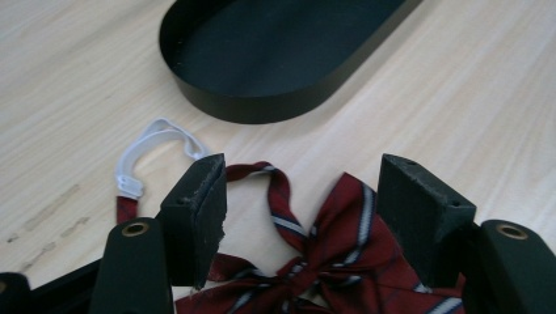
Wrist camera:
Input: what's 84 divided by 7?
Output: it's 12
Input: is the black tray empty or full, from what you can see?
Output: the part of the tray in view looks empty.
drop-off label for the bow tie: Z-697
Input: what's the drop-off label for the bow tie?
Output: the drop-off label is Z-697.
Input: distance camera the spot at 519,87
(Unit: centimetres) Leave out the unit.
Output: 20.9
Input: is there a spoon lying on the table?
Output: no, there isn't
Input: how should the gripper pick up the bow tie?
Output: gently, by the middle knot
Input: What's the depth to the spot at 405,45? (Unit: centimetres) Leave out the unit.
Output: 23.7
